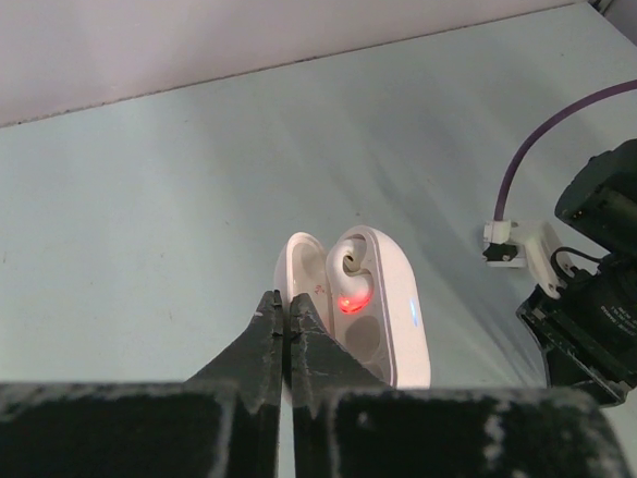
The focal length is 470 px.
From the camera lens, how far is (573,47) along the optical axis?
2.451 feet

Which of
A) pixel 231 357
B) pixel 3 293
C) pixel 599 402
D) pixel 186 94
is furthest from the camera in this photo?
pixel 186 94

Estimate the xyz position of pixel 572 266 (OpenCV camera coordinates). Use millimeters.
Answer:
(216, 23, 408)

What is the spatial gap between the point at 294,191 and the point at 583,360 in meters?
0.32

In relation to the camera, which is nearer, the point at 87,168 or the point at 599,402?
the point at 599,402

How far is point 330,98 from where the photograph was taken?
0.62 metres

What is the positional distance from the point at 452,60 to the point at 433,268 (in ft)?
1.15

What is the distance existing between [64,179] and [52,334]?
17.8 centimetres

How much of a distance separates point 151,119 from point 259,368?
1.756 ft

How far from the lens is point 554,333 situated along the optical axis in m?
0.38

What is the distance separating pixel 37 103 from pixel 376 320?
0.55m

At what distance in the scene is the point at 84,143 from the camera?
1.725 ft

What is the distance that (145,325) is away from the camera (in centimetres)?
43.1

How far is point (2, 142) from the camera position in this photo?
51.1 cm

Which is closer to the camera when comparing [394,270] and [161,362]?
[394,270]

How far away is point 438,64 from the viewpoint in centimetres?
68.2

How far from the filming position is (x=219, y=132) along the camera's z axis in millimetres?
561

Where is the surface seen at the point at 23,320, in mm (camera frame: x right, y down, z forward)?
(-273, 75, 416)

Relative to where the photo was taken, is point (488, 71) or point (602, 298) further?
point (488, 71)

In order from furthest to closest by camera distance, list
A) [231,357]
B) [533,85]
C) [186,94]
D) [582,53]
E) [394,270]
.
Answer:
[582,53]
[533,85]
[186,94]
[394,270]
[231,357]

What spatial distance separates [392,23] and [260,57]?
7.87 inches

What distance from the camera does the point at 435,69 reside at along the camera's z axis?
67.5 centimetres

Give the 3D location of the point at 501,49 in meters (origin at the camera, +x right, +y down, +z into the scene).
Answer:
(0.275, -0.286, 0.721)
